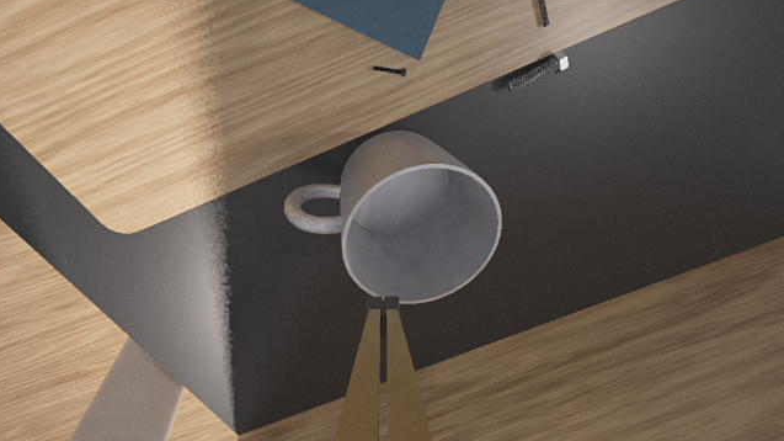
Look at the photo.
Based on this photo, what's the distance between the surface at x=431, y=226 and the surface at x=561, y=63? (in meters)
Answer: 0.148 metres
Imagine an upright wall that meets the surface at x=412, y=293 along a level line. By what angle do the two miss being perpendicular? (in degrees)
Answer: 88°
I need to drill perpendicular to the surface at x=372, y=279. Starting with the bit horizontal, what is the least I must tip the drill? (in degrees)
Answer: 2°
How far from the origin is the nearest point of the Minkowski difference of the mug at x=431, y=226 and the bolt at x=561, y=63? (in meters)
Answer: 0.063 metres
